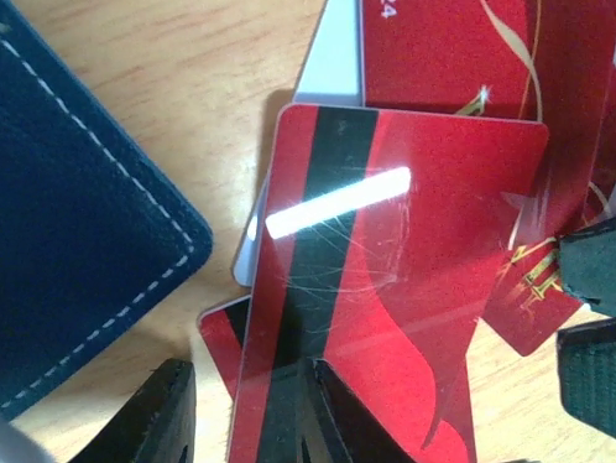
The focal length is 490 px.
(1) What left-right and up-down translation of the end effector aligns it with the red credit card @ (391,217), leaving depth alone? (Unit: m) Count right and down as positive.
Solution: 0.028, -0.031
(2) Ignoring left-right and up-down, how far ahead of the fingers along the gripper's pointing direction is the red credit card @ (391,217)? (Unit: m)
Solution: 0.013
